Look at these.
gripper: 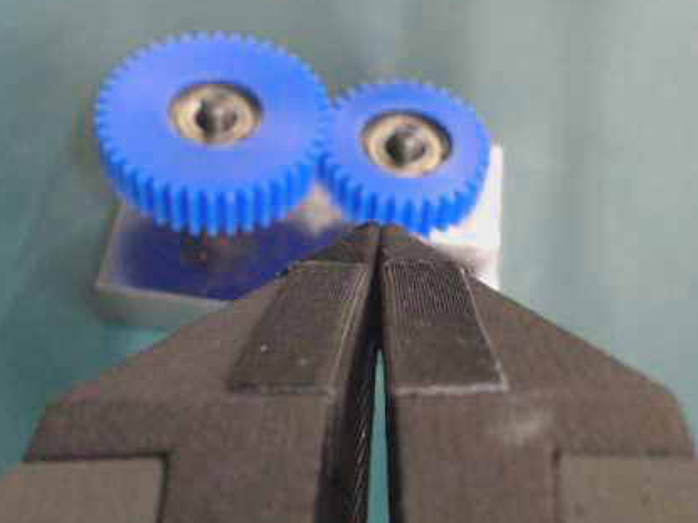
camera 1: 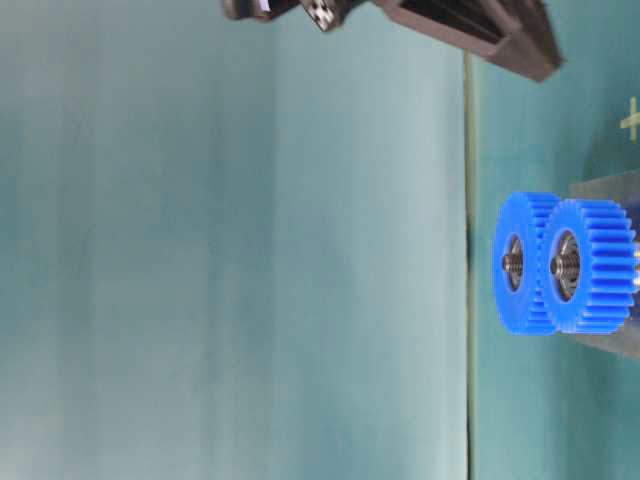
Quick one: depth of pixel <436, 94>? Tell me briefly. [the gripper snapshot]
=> Depth: 15.3 inches.
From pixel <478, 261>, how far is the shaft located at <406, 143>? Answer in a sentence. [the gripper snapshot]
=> The distance is about 2.3 inches.
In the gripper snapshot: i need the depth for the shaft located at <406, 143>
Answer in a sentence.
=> The camera is 14.5 inches from the shaft located at <406, 143>.
